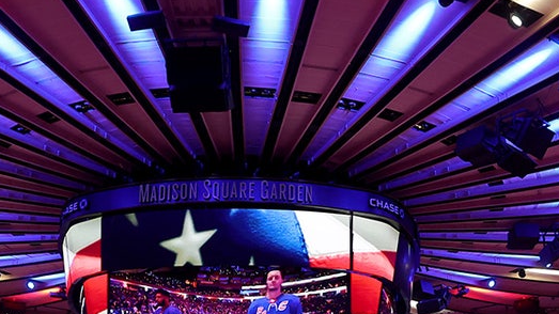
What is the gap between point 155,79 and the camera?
16513 mm

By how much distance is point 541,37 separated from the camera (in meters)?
14.1

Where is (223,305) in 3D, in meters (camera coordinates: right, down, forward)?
(-1.21, 3.25, 19.95)

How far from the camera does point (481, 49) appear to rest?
15022mm

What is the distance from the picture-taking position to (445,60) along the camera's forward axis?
15.4 m

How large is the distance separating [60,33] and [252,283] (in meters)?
7.89

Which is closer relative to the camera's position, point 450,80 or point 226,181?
point 450,80

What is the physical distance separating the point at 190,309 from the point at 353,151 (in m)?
4.92

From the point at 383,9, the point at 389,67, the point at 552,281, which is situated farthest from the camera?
the point at 552,281

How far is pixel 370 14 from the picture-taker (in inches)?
550

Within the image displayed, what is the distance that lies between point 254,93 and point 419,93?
2.97m

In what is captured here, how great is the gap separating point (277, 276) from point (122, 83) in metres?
5.99

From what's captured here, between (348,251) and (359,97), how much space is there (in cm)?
424

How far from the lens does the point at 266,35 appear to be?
582 inches

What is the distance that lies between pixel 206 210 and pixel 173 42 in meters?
6.21

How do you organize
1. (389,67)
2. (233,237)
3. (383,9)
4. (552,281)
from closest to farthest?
(383,9) < (389,67) < (233,237) < (552,281)

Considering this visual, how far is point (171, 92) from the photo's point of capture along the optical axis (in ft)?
47.9

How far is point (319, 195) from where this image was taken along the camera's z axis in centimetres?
2018

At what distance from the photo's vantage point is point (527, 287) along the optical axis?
32861mm

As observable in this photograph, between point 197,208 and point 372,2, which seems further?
point 197,208

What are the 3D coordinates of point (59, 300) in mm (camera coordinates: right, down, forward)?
(-9047, 5894, 37455)

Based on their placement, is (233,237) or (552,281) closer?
(233,237)

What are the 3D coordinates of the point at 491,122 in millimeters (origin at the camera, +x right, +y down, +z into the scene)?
(3842, -618, 17041)
